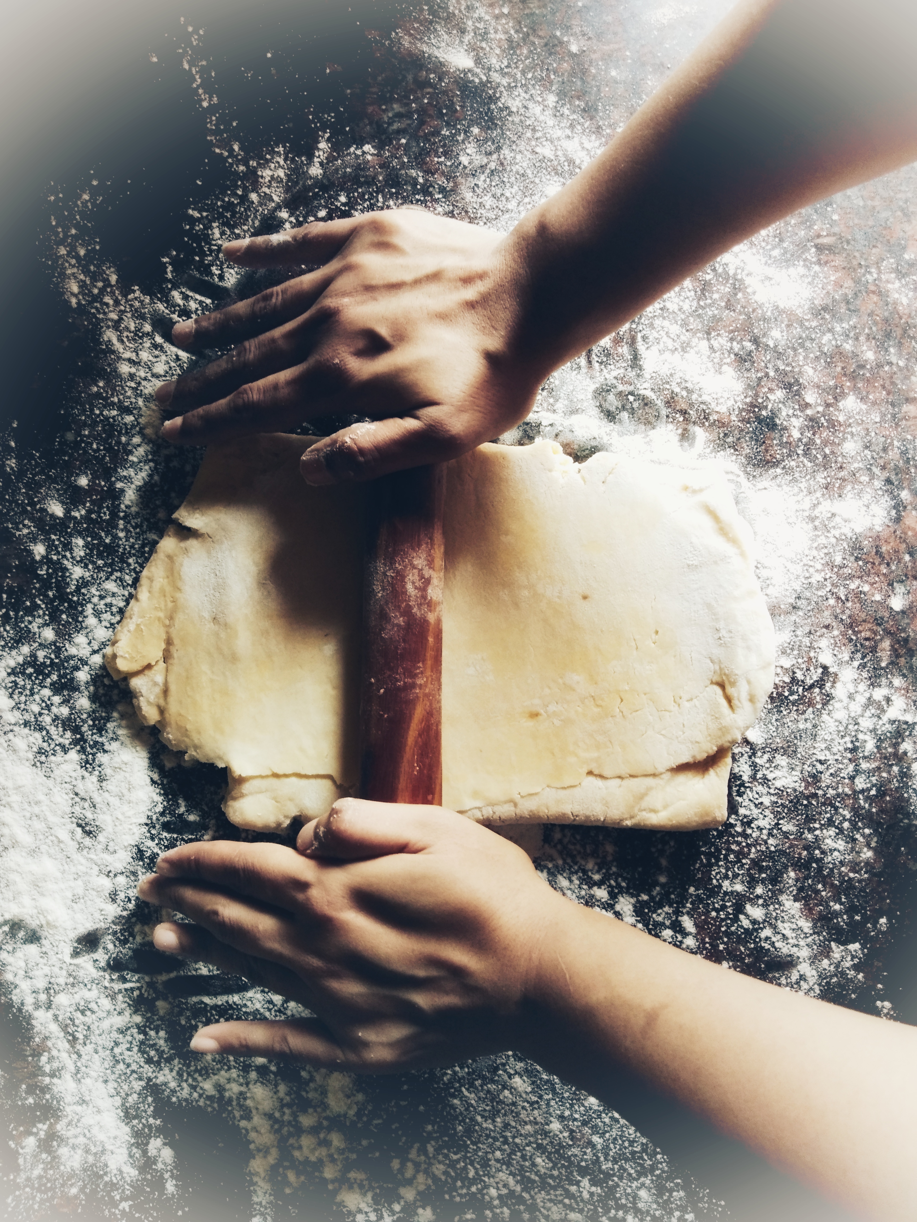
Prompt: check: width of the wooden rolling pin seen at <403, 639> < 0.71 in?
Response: No

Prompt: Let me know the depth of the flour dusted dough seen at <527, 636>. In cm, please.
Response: 37.2 cm

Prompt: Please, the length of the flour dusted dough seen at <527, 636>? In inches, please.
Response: 11.8 in

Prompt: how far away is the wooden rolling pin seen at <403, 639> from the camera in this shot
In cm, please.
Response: 34.2 cm

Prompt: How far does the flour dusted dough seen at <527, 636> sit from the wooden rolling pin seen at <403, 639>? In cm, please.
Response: 6.3 cm

